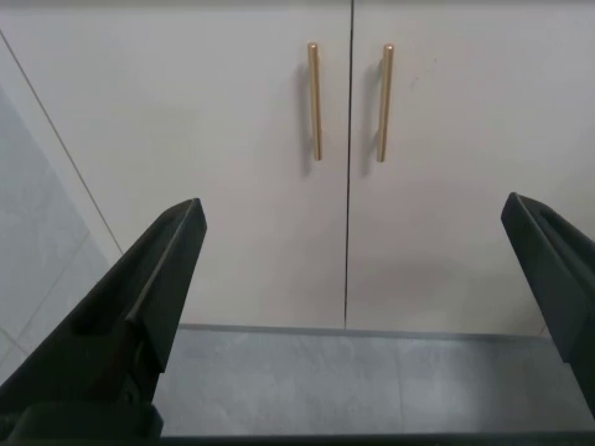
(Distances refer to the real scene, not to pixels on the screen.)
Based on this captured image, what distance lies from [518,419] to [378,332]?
1.059 ft

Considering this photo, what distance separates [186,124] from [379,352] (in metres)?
0.648

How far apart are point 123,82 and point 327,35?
24.9 centimetres

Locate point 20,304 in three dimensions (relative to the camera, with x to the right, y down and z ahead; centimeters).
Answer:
(-37.8, 11.1, 56.6)

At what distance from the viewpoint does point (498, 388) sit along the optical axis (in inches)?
31.35

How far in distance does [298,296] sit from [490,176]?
40.0cm

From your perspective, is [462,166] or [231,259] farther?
[231,259]

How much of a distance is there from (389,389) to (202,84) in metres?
0.692

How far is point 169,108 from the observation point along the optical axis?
0.503 meters

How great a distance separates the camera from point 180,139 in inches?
20.97

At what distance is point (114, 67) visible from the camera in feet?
1.558

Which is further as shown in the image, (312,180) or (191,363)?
(191,363)

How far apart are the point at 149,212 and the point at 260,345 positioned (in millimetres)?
446

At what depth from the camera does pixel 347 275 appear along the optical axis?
0.691 metres

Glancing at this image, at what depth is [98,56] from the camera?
468mm

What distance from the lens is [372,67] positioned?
17.05 inches

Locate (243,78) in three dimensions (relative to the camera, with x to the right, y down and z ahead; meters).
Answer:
(-0.061, -0.164, 0.462)

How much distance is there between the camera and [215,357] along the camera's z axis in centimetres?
91.5

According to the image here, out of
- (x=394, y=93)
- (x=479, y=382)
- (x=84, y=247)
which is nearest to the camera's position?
(x=394, y=93)

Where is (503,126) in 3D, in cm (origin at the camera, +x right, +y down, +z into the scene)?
(24.6, -11.5, 46.2)

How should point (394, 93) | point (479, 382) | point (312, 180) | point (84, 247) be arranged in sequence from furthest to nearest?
point (479, 382) > point (84, 247) > point (312, 180) > point (394, 93)

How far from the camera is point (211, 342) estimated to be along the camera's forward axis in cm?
94.4

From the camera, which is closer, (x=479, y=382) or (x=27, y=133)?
(x=27, y=133)
